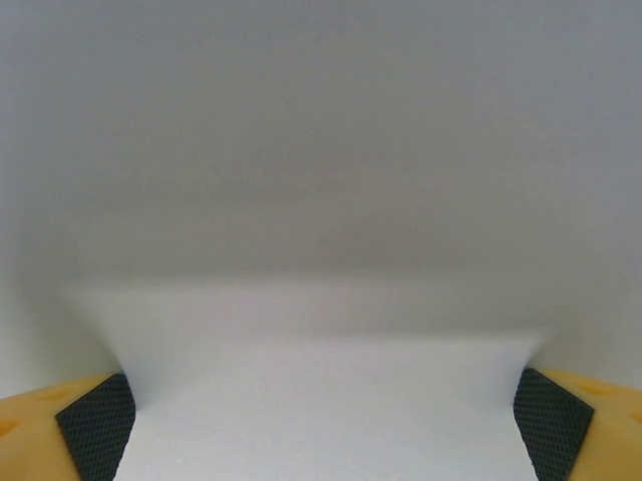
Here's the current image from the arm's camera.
camera to pixel <299, 289> distance pls
In centimetres, please.
7.9 cm

camera to pixel <222, 424> distance pls
In centimetres, please.
9.7 cm

camera to pixel <111, 76> distance pls
In centimetres, please.
6.1 cm

